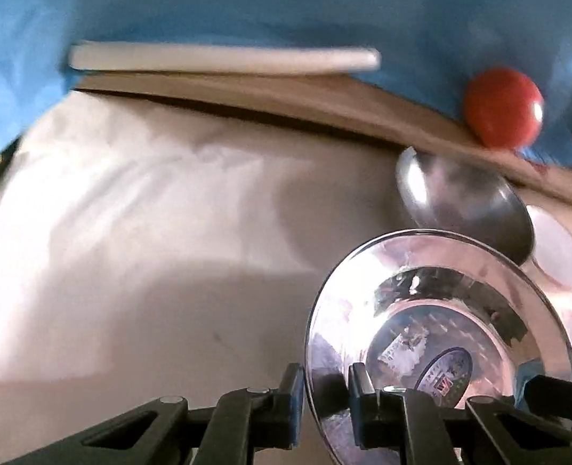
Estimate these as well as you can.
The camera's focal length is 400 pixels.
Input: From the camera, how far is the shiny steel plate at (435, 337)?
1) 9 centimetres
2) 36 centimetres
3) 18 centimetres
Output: 3
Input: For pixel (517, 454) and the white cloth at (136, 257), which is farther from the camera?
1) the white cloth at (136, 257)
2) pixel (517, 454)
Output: 1
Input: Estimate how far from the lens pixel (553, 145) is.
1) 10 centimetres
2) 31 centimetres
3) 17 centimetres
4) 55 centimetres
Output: 2
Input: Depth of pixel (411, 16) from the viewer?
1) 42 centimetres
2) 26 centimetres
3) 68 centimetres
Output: 2
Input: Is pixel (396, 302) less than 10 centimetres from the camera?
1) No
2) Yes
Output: 1
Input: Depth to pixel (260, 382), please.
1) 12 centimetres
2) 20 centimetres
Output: 2
